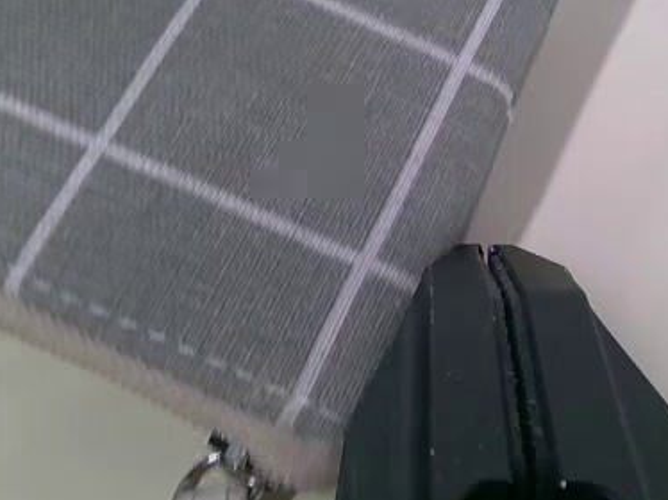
**Question:** In this image, is the point at (152, 322) over 4 inches away from the camera? True or false?
**Answer:** False.

**Question:** Depth to the point at (186, 366), please. I need it in inches. Roughly is fine.
**Answer:** 3

**Question:** how far away is the point at (449, 27) from the point at (222, 325)
I need it in inches. Roughly is fine.
**Answer:** 2

**Question:** Give the depth of the point at (222, 325) relative to the camera. I need it in inches. Roughly is fine.
**Answer:** 3

**Question:** Estimate the distance that separates the point at (47, 336) and the point at (215, 16). I need it in inches. Roughly is fine.
**Answer:** 2

**Question:** What's the camera depth reading for the point at (215, 16), in inches? Roughly is fine.
**Answer:** 4

**Question:** From where this photo was taken, how far away is the point at (449, 27), in inches? Roughly is fine.
**Answer:** 4

**Question:** Could you work out the distance between the point at (186, 366) and the point at (283, 170), in inches? Roughly is fine.
**Answer:** 1

